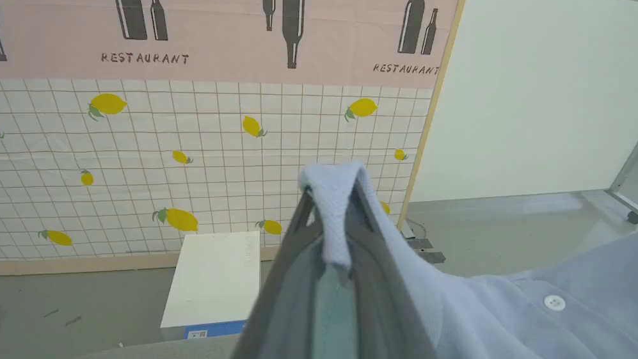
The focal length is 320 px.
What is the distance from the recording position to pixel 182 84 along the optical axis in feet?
2.225

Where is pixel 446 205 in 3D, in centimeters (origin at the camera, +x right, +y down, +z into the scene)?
(54.4, 10.6, 132.8)

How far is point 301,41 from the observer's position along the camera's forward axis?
0.668 metres

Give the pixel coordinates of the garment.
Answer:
(520, 353)

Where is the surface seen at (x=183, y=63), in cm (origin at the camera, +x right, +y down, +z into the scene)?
(-29.1, -24.9, 65.2)

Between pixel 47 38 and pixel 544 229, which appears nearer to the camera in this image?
pixel 47 38

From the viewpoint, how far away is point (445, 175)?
3.942 ft

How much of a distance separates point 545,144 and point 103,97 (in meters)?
1.466

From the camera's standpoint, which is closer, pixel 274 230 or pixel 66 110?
pixel 66 110

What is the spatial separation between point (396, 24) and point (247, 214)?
642 mm

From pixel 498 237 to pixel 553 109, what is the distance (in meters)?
0.529

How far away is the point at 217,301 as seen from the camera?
77.4 centimetres

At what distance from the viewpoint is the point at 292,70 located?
70.1 cm

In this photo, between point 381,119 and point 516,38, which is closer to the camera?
point 381,119

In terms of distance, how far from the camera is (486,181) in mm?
1260

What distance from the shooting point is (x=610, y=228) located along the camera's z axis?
52.88 inches

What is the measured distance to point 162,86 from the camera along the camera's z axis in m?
0.672

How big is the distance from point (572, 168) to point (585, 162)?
60 mm
